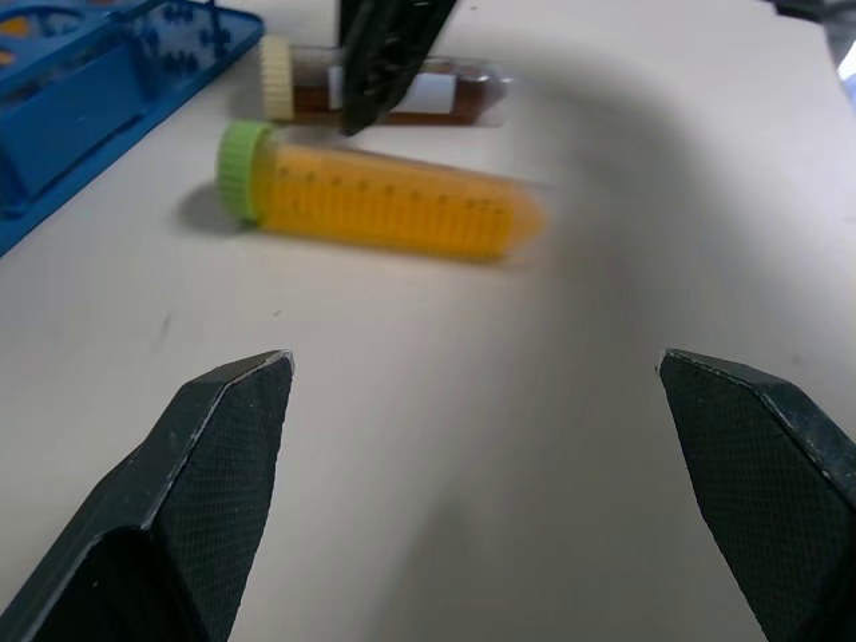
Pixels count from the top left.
**What is the true length of the yellow tube at (x=337, y=194), not its size in pixels? Reply in plain English.**
About 110mm.

**Measure the width of the yellow tube at (x=337, y=194) from the image. Reply in plain English.**
Roughly 31mm.

**Give the depth of the yellow tube at (x=337, y=194) relative to the camera. Reply in plain English.**
I'd estimate 180mm.

